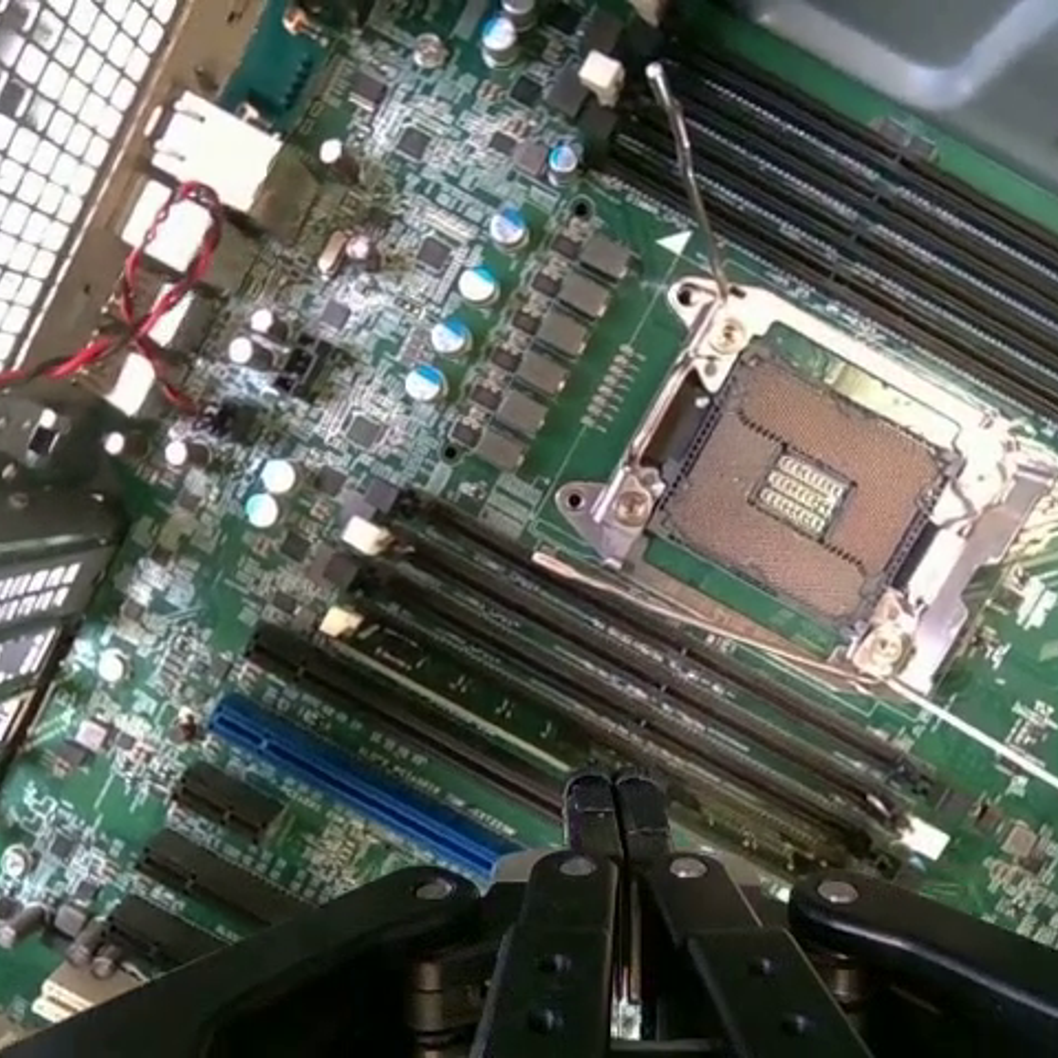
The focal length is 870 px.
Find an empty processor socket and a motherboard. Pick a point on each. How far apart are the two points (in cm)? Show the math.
Empty processor socket: pixel (796, 481), depth ≈ 21.0 cm
Motherboard: pixel (503, 289), depth ≈ 21.0 cm
Difference in the image plane ≈ 8.5 cm
Depth difference = 21.0 − 21.0 = 0.0 cm
Total distance = √(difference in the image plane² + depth difference²) = √(8.5² + 0.0²) = 8.5 cm
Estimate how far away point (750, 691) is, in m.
0.210
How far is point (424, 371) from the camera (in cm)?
20.3
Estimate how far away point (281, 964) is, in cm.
8.4
